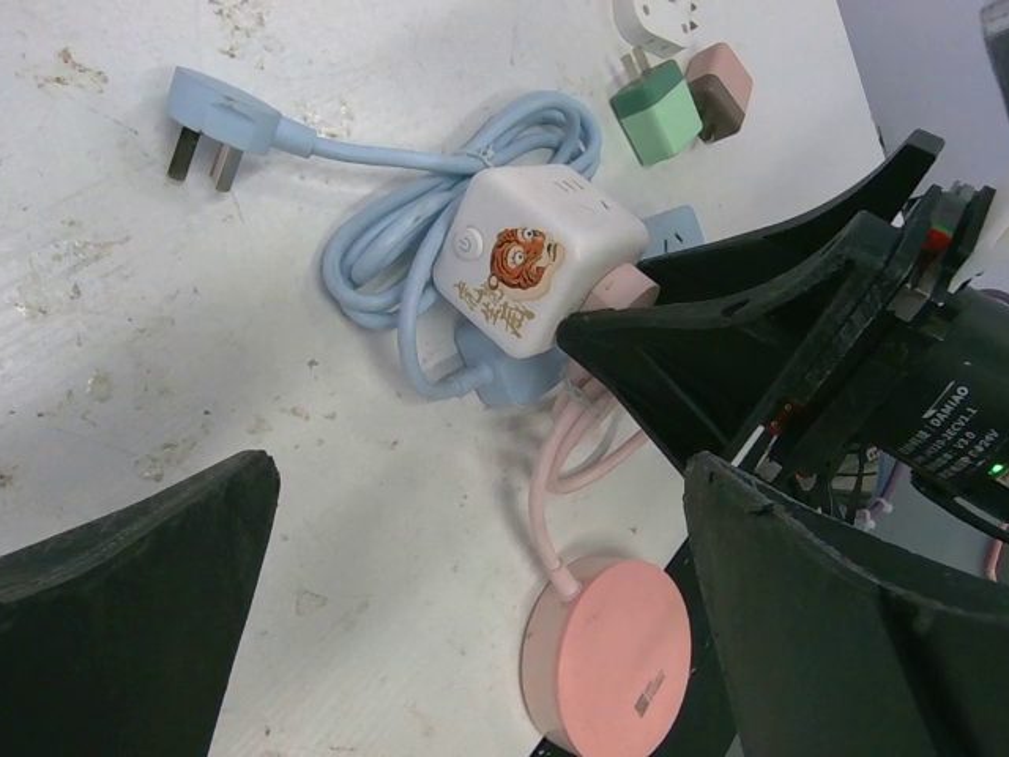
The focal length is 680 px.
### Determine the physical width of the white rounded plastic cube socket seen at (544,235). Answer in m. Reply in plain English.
It's about 0.073 meters across.

